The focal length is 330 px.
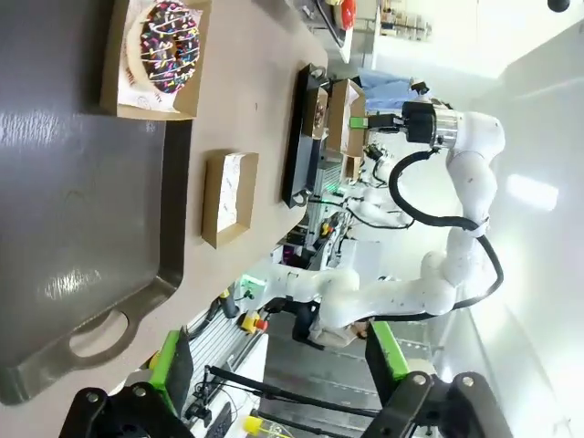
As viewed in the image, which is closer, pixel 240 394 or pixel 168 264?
pixel 168 264

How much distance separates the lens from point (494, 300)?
285.2 centimetres

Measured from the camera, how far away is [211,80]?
17.20 inches

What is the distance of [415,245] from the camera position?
4.009 meters

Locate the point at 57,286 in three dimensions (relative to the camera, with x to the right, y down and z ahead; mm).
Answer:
(-205, 55, 245)

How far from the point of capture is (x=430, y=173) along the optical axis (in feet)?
13.548

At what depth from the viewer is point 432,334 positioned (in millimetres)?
4209

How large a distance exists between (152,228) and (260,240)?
0.440 m

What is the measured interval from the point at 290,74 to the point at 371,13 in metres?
3.789

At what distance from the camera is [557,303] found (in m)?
1.763

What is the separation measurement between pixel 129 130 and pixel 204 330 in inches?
29.86

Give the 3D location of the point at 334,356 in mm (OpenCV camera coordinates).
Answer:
(624, 1682, 4016)

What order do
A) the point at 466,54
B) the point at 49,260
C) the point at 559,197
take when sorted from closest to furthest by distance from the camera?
the point at 49,260
the point at 559,197
the point at 466,54

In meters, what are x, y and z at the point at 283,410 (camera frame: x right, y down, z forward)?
(-0.028, 1.960, 3.154)

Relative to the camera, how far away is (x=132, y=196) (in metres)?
0.329

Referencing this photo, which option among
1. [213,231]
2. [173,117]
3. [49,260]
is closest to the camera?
[49,260]

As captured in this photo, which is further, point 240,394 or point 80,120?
point 240,394

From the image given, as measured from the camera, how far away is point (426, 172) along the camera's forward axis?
413.8 centimetres

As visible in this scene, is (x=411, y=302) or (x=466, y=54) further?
(x=466, y=54)

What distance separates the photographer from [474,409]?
0.242 feet

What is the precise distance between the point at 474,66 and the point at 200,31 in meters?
4.629

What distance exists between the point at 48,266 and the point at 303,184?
885mm

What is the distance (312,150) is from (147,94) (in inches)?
30.81
